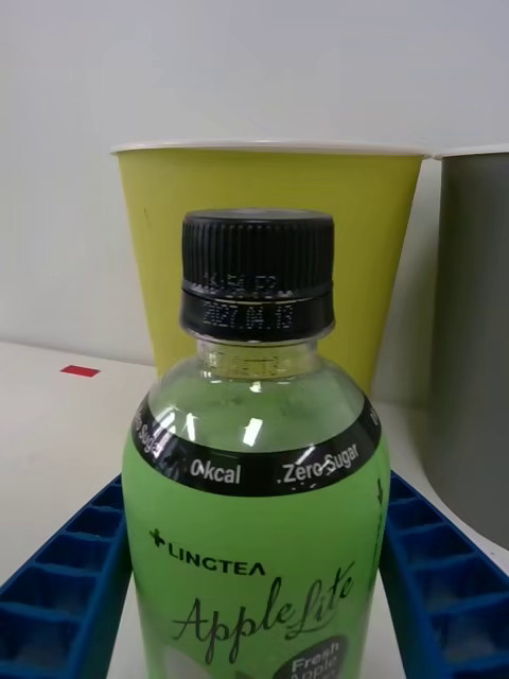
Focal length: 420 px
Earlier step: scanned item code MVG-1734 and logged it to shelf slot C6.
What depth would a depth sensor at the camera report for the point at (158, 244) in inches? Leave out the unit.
9.0

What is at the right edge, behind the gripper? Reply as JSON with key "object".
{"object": "dark grey bucket-like container"}

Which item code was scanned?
The scanned item code was MVG-1734.

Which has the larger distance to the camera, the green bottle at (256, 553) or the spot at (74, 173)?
spot at (74, 173)

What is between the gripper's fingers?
A green bottle of Lingtea Apple Lite drink is between the blue fingers.

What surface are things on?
A plain white surface

